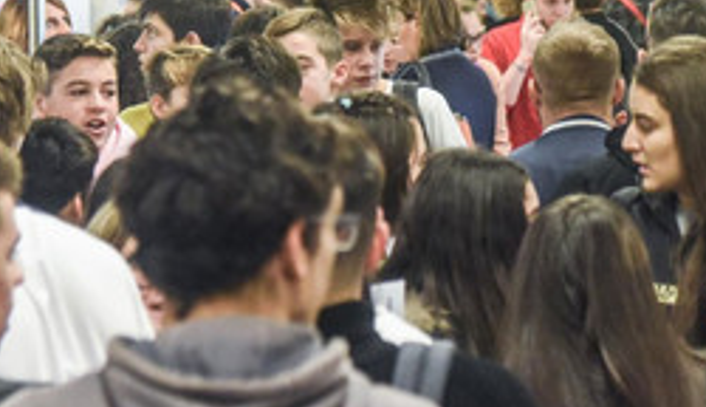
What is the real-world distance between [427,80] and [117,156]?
183 cm

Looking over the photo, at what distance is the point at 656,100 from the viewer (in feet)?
15.4

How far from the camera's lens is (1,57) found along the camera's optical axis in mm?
4750

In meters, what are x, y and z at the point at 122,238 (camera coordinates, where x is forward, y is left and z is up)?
(3.86, 0.38, -0.06)

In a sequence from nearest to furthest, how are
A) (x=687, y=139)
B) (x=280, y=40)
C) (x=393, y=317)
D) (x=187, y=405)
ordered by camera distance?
(x=187, y=405) < (x=393, y=317) < (x=687, y=139) < (x=280, y=40)

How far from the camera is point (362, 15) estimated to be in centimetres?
653

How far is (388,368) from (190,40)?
4.34 meters

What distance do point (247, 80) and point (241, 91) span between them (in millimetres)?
71

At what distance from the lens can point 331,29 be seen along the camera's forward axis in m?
5.89

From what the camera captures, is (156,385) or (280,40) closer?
(156,385)

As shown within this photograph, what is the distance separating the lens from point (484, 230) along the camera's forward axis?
331cm

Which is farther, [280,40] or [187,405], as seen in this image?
[280,40]

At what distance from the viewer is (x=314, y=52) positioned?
5.79 m

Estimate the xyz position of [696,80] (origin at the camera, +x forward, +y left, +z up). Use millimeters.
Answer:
(4684, -688, 246)

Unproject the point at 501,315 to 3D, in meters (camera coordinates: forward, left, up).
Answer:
(3.28, -0.21, -0.16)

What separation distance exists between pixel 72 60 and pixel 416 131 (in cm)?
140

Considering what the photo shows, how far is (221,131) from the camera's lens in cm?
215

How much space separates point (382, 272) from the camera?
144 inches

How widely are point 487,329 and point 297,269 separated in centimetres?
119

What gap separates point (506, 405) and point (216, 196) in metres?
0.61

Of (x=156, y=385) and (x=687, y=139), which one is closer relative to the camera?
(x=156, y=385)

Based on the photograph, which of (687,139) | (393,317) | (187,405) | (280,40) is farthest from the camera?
(280,40)

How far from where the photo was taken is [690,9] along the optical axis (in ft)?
21.7
